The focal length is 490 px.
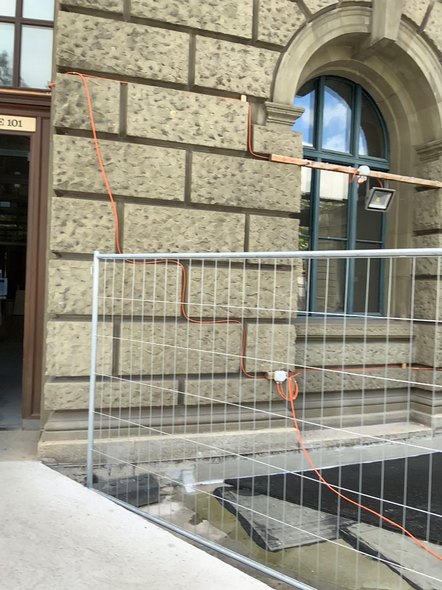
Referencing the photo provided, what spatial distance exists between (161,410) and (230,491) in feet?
2.93

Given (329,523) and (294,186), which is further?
(294,186)

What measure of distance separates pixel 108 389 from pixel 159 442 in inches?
25.4

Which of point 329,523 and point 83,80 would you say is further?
point 83,80

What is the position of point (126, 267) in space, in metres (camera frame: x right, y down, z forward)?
(-0.81, -0.22, 4.16)

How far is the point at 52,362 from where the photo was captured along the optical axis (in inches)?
159

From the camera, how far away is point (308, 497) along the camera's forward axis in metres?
4.09

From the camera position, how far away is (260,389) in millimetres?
4605

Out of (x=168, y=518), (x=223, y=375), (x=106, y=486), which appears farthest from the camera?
(x=223, y=375)

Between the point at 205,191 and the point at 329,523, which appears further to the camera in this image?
the point at 205,191

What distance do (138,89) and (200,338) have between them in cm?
221

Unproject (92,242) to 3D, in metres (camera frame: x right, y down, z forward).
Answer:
(-1.08, -0.43, 4.10)

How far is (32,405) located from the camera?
442 cm

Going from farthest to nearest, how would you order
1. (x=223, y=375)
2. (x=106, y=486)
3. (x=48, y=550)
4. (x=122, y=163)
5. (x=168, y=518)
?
1. (x=223, y=375)
2. (x=122, y=163)
3. (x=106, y=486)
4. (x=168, y=518)
5. (x=48, y=550)

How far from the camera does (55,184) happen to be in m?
4.03

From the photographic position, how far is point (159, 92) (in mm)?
4250

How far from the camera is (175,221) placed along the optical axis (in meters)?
4.32

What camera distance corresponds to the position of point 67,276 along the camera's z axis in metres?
4.04

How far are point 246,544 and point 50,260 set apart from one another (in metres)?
2.63

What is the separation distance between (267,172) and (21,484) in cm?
327

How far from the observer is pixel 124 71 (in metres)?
4.16

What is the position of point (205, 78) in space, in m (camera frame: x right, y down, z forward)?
(-0.15, -1.91, 4.38)

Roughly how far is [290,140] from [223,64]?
3.01 ft
